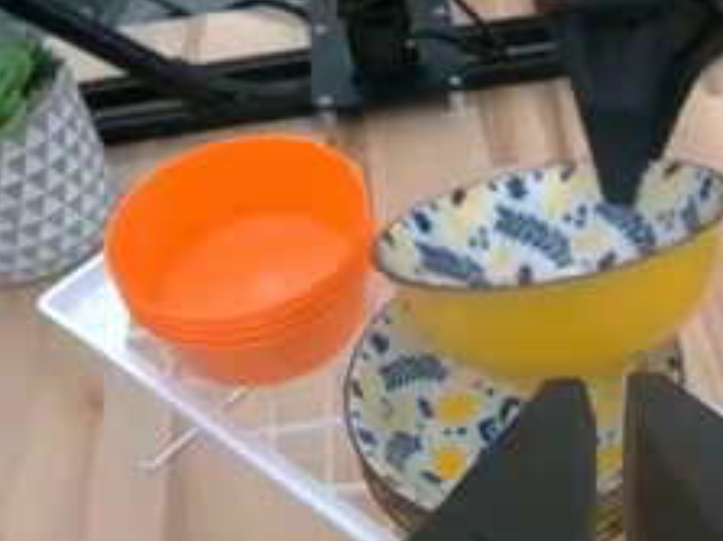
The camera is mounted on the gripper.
What is the true 3D distance from the surface at (481, 121) to the surface at (280, 46) (meters)?
Answer:
roughly 0.218 m
Depth of the surface at (163, 296) from the viewer (meters)?
Answer:
roughly 0.506 m
What's the length of the vector from the surface at (487, 513) to the surface at (27, 510) (meters)?
Answer:
roughly 0.629 m
